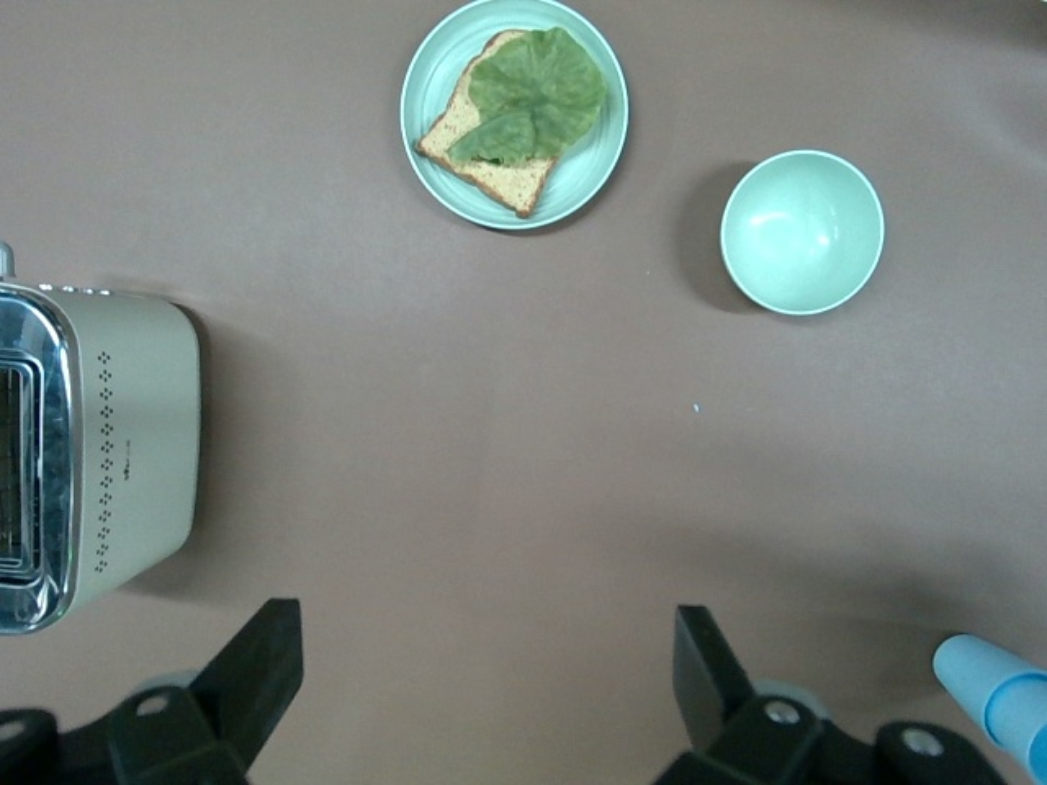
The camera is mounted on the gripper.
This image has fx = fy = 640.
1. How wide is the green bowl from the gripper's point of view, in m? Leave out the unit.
0.132
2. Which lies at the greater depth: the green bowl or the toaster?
green bowl
